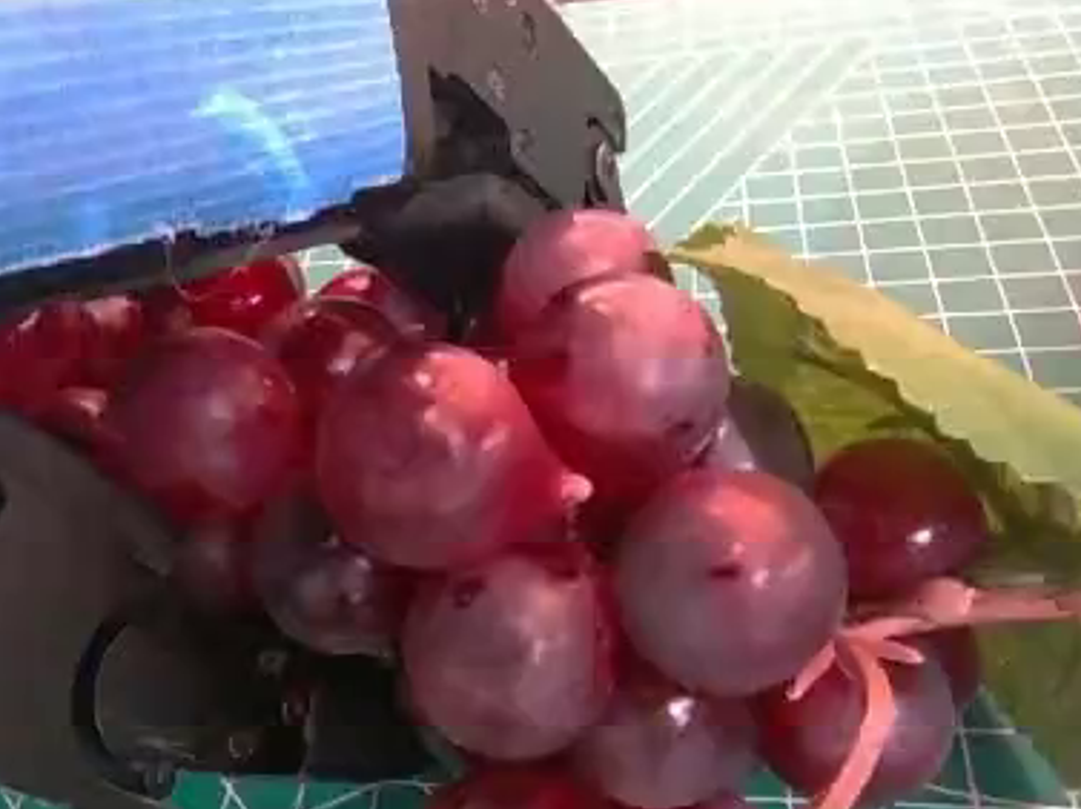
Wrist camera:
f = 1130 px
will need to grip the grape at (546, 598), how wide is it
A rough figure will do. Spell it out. two centimetres
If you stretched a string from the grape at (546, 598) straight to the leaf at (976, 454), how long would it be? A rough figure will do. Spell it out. four centimetres
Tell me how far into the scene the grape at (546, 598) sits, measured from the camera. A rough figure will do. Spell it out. nine centimetres
